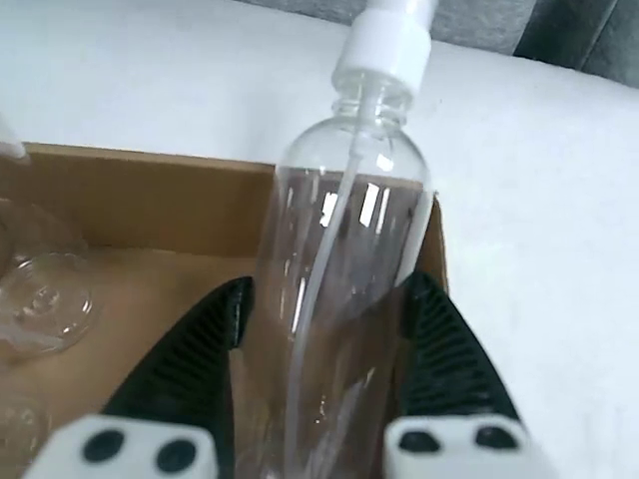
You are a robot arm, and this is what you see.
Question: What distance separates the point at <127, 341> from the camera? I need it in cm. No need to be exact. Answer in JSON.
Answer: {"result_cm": 16}

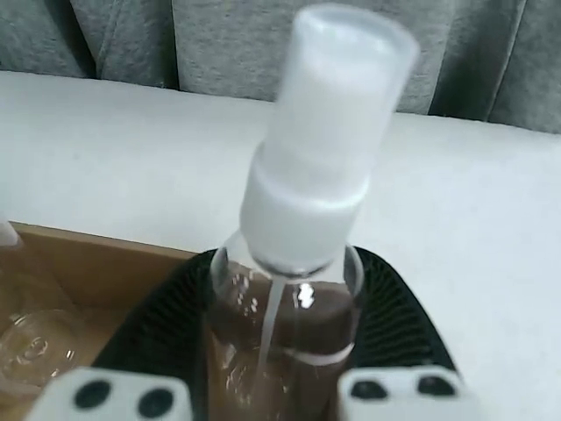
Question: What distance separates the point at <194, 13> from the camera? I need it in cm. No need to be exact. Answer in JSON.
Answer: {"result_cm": 29}

